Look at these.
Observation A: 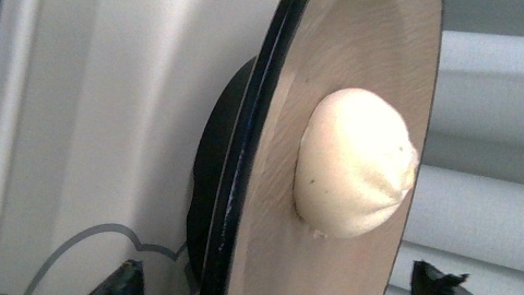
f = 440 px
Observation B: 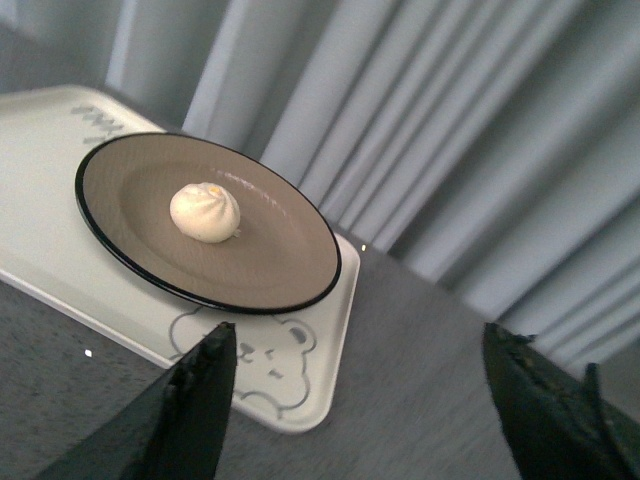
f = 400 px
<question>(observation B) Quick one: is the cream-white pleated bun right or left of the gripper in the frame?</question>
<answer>left</answer>
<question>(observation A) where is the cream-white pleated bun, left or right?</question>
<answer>right</answer>
